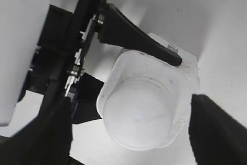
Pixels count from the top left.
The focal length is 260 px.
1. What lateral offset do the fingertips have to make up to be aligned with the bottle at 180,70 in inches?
1.2 to the right
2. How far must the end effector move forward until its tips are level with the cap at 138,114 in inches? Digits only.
0.6
